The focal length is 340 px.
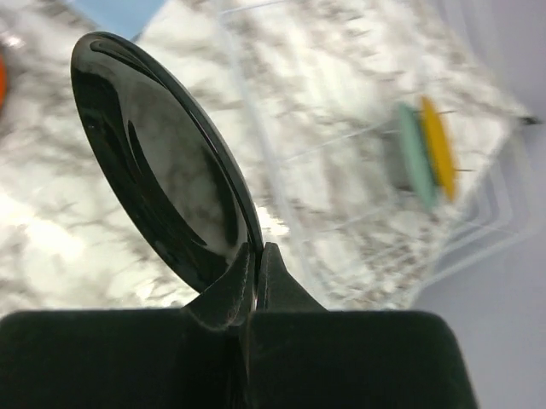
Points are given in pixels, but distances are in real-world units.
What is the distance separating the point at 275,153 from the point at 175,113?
30.2 centimetres

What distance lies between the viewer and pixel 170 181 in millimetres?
184

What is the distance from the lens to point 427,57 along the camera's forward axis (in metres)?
0.506

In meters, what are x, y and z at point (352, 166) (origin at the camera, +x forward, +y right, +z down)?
(0.480, 0.111, -0.057)

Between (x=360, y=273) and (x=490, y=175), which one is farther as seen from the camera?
(x=490, y=175)

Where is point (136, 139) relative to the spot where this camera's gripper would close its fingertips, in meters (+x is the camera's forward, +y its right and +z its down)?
(0.030, -0.068, -0.056)

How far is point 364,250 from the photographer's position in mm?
488

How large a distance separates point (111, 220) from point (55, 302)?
11.5 cm

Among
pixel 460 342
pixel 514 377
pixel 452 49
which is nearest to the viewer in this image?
pixel 514 377

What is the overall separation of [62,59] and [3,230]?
207 mm

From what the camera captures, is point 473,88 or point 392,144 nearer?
point 392,144

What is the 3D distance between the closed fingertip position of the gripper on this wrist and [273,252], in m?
0.019

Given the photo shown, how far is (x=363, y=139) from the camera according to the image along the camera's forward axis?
0.482m

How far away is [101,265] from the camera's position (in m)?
0.401

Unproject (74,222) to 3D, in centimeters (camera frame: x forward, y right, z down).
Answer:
(39.1, -23.7, 2.0)

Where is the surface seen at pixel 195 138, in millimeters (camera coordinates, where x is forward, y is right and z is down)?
(155, -37, -31)

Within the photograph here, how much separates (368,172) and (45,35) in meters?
0.437

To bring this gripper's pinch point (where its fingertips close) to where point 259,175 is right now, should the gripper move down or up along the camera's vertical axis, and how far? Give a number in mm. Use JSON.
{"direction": "up", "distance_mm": 61}

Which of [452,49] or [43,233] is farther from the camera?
[452,49]

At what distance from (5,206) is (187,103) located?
0.369m

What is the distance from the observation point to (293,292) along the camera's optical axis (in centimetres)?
9.0

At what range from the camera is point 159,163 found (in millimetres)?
182

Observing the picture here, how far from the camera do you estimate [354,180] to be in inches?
18.93

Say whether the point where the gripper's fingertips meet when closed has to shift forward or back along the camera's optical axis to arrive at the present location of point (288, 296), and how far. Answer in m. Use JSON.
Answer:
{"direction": "back", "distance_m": 0.062}

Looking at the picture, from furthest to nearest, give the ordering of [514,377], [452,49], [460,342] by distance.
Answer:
1. [452,49]
2. [460,342]
3. [514,377]

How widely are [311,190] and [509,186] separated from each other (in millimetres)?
344

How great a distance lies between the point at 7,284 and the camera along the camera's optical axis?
0.376m
